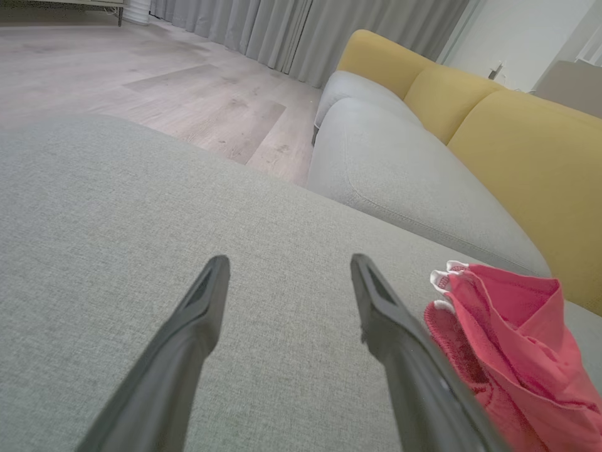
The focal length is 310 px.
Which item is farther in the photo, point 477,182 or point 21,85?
point 21,85

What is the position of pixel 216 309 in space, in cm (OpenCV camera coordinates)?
(-2.4, 2.4, 8.6)

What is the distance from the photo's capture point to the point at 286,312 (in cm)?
23.8

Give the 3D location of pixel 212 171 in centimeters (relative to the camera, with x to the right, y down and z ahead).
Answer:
(-11.2, -7.0, 38.9)

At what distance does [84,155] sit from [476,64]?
9.301 ft

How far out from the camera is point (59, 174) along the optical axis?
27.5 cm

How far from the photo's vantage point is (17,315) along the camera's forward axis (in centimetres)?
16.6

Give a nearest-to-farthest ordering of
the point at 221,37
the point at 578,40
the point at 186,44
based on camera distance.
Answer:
the point at 578,40 < the point at 186,44 < the point at 221,37

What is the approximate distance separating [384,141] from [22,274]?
0.893m

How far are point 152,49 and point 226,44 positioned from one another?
1.432 metres

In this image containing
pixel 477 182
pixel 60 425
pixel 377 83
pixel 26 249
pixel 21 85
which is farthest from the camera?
pixel 377 83

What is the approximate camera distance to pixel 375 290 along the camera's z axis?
0.284ft

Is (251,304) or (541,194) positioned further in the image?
(541,194)

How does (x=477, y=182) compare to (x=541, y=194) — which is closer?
(x=541, y=194)

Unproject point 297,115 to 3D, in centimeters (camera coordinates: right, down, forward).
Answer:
(-2.6, -78.9, 223.2)

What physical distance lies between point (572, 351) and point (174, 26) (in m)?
4.132

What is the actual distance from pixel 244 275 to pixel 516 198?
1046 millimetres

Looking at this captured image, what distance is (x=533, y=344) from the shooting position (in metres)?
0.199

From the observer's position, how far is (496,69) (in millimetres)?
2058

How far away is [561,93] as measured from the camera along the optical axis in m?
1.440

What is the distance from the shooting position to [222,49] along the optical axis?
10.470 ft

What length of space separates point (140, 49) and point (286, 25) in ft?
5.724

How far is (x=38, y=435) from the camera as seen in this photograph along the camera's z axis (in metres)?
0.132
